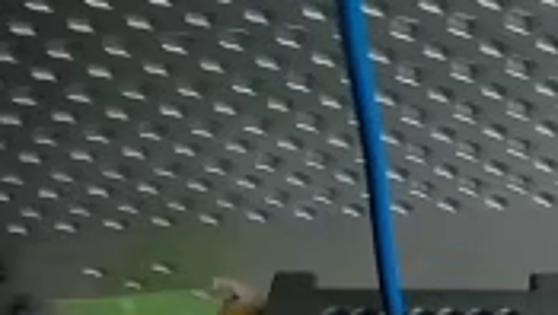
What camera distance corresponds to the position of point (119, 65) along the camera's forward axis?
0.355m

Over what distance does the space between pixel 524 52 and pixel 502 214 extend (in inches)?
3.42

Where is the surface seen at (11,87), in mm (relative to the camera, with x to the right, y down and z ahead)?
(-96, -25, 366)

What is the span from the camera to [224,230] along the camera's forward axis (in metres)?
0.414

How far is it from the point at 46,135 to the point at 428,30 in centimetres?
15.5

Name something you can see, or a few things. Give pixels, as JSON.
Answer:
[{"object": "blue cable", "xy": [361, 71]}]

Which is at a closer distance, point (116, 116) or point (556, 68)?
point (556, 68)

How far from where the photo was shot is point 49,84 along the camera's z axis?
36.4cm

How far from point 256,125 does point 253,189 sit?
0.107ft

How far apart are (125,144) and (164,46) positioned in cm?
5.3

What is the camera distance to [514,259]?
414mm

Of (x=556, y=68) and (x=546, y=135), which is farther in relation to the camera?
(x=546, y=135)

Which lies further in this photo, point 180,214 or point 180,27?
point 180,214

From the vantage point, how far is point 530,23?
12.95 inches

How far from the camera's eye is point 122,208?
410mm

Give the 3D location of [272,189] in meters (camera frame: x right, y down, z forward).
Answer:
(-0.003, 0.013, 0.394)

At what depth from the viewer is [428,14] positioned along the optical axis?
12.90 inches

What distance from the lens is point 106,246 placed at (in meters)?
0.427
